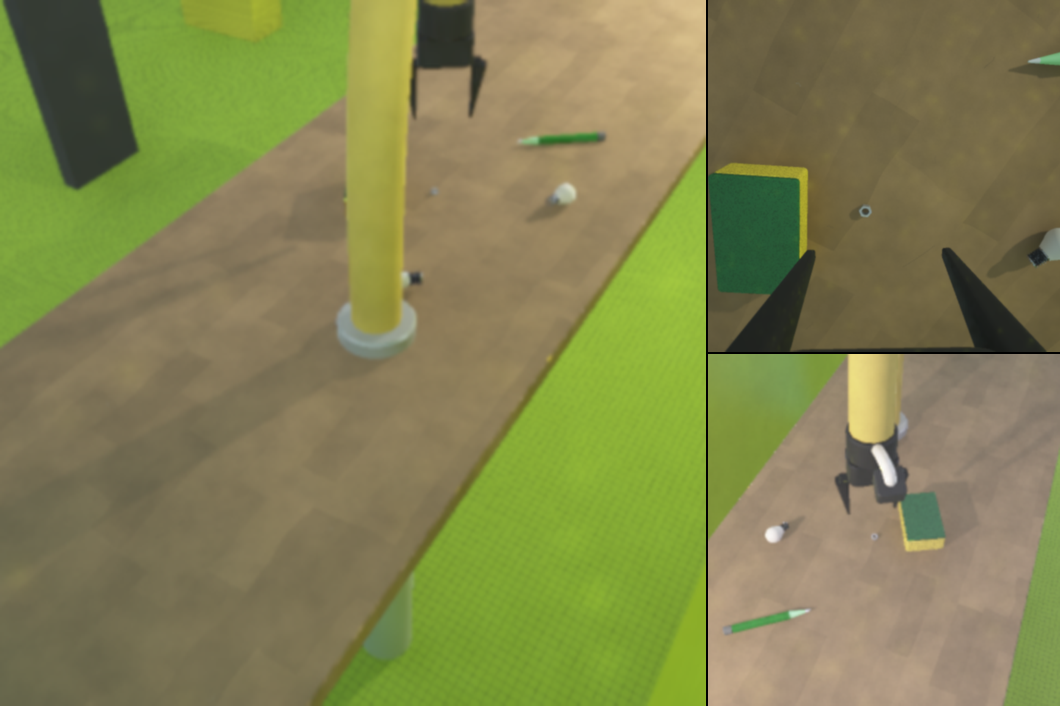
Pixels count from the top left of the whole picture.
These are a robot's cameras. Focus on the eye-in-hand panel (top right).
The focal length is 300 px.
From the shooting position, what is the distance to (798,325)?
297mm

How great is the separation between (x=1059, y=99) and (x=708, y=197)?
30.4 centimetres

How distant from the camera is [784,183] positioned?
0.709ft

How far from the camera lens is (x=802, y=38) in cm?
22.2

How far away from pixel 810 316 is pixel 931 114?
22.5cm

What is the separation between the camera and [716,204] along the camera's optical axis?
0.218m

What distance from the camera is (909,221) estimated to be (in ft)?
0.887

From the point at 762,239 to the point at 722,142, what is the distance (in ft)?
0.287

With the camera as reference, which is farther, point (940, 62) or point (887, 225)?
point (887, 225)

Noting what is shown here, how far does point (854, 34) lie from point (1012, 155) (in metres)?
0.162

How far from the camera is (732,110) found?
23.4cm

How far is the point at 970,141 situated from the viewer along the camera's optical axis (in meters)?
0.252

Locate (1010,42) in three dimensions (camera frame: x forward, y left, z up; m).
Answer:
(0.231, -0.096, 0.101)

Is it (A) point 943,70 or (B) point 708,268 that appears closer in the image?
(A) point 943,70

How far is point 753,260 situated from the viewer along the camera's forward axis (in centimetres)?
23.3

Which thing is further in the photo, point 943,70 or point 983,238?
point 983,238

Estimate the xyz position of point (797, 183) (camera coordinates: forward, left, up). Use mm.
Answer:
(217, 64, -5)
